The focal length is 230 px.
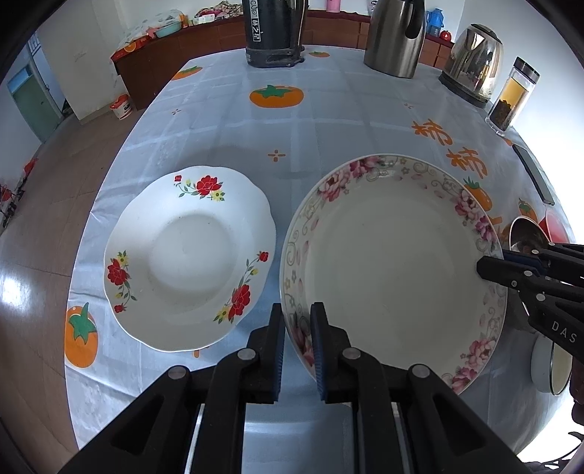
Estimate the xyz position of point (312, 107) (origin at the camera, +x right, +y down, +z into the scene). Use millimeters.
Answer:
(31, -202, 311)

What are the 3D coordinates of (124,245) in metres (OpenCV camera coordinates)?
(-0.173, 0.006, 0.189)

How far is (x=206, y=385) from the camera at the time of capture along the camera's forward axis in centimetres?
6.3

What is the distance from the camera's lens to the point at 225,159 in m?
0.26

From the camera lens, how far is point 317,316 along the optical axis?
0.10 m

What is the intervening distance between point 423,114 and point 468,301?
34.5 centimetres

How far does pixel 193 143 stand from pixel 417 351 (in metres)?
0.35

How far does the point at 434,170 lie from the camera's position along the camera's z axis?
0.14 metres

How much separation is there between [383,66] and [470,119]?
0.757ft

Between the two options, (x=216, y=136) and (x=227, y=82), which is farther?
(x=227, y=82)

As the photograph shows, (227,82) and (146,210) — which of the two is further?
(227,82)

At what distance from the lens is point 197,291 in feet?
0.61

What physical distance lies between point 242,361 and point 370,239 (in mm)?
116

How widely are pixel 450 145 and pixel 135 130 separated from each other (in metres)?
0.56

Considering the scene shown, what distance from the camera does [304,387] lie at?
151 mm

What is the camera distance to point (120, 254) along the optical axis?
7.19 inches

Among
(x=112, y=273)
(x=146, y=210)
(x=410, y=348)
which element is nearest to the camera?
(x=410, y=348)

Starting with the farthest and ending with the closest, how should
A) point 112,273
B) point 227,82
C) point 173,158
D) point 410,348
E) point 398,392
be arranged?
point 227,82 > point 173,158 > point 112,273 > point 410,348 > point 398,392

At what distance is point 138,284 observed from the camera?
0.18 meters

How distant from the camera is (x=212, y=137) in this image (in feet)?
0.93

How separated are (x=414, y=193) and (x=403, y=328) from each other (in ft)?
0.33

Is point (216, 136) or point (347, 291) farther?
point (216, 136)

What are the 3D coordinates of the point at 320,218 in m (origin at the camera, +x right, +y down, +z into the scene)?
(0.018, -0.012, 0.143)
